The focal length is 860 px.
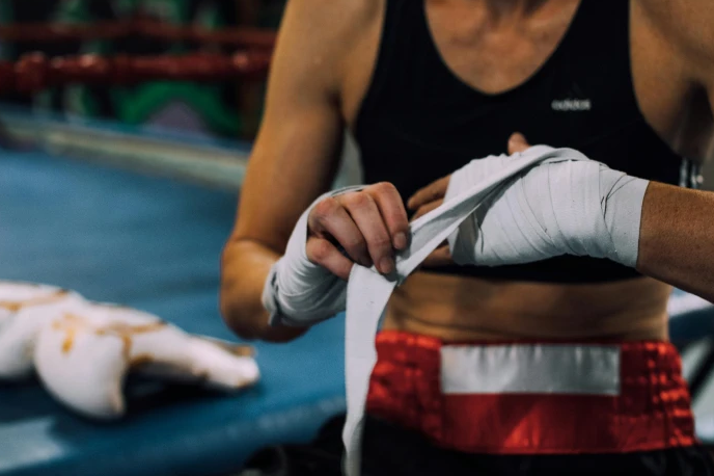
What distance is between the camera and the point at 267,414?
3.64 ft

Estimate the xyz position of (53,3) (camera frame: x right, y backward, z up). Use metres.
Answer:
(-1.94, -5.51, 1.49)

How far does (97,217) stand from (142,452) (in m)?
1.49

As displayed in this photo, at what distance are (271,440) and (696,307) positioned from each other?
2.74ft

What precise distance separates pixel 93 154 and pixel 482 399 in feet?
9.75

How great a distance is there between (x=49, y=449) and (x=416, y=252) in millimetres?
581

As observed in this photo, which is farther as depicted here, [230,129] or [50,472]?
[230,129]

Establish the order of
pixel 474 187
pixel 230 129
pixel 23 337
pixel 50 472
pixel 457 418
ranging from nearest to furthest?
pixel 474 187, pixel 457 418, pixel 50 472, pixel 23 337, pixel 230 129

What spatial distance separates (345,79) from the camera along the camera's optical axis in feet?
3.11

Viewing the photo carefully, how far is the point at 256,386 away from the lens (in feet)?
3.90

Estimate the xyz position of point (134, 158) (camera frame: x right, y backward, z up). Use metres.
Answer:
(-0.84, -3.25, 0.30)

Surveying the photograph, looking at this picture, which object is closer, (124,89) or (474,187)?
(474,187)

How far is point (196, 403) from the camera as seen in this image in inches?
44.6

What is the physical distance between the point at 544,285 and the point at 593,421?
0.46ft

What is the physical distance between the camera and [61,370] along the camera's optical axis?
1072mm

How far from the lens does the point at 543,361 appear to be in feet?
2.67

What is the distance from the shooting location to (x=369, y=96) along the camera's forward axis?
92 cm

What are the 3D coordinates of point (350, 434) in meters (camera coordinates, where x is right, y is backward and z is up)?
(-0.01, -0.64, -0.15)

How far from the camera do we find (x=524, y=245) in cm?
68

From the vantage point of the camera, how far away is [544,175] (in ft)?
2.17

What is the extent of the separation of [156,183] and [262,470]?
222cm

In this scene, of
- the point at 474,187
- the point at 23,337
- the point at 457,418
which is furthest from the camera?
the point at 23,337
